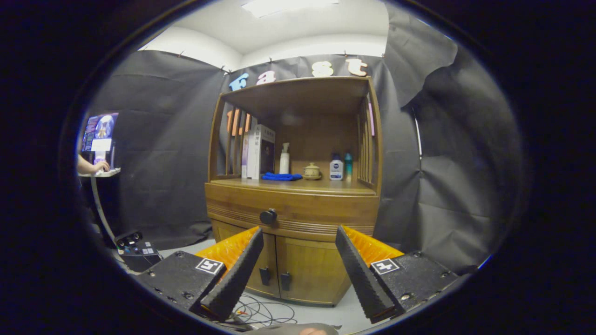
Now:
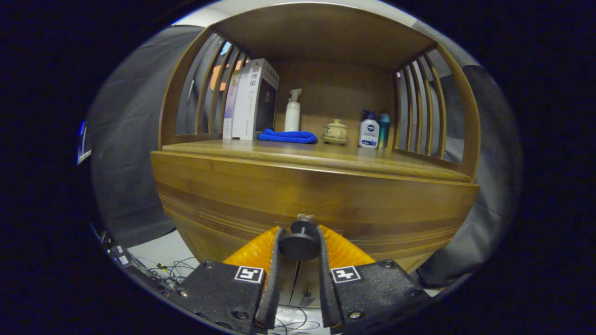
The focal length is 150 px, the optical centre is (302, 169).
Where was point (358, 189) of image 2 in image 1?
[291, 200]
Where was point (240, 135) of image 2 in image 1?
[252, 176]
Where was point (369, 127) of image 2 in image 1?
[334, 165]
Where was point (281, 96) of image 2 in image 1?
[277, 147]
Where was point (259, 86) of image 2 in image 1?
[260, 145]
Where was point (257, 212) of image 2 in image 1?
[255, 210]
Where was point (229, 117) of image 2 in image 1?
[245, 164]
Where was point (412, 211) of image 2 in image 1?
[322, 212]
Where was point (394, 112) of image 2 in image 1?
[356, 150]
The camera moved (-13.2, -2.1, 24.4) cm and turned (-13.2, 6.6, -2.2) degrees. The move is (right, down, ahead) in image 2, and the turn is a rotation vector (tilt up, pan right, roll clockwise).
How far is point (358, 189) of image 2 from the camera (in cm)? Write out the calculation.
Match in image 1: (291, 200)
Lens distortion: small
Corrected for the turn = (291, 200) rotated by (13.2, -6.6, 2.2) degrees = (273, 164)
Disparity in x = 273 - 358 = -85 px
Pixels from centre = 273 - 302 = -29 px
Depth = (focal length · move right - pixels from centre · move ahead) / disparity = (150 · (-13.2) - (-29) · 24.4) / (-85) = (-1980 - (-707.6)) / (-85) = -1272.4 / (-85) = 15.0 cm
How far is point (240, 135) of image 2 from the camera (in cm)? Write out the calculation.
Match in image 1: (252, 176)
Lens distortion: too large to triangulate
Depth ≈ 34.4 cm
